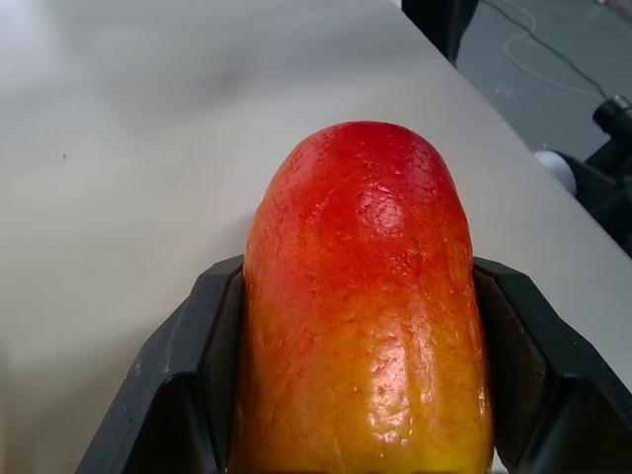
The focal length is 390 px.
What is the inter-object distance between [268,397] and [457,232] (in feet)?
0.158

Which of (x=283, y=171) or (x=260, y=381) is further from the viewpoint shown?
(x=283, y=171)

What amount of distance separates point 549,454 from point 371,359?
3.2 cm

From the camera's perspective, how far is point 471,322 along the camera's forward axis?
0.231ft

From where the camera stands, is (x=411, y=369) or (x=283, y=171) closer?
(x=411, y=369)

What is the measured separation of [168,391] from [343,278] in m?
0.032

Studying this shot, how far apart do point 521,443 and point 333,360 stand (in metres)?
0.035

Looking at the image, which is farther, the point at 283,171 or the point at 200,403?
the point at 283,171

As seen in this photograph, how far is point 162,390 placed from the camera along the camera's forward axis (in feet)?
0.187

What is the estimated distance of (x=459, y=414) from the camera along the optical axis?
0.201 ft

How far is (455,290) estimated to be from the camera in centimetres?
7.1

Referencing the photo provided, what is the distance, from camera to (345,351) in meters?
0.061

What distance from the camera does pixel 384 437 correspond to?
0.057 m

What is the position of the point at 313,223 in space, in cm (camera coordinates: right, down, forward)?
(-0.1, -0.3, 7.2)

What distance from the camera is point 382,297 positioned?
0.064 meters

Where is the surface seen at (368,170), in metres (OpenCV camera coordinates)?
(0.010, -0.014, 0.078)

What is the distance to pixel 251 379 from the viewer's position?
0.068 metres

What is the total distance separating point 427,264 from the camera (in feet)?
0.228

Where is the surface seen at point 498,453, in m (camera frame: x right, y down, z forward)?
(0.033, 0.039, 0.070)

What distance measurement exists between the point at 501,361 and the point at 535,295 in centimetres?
1.4

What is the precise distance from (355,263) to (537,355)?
32 mm
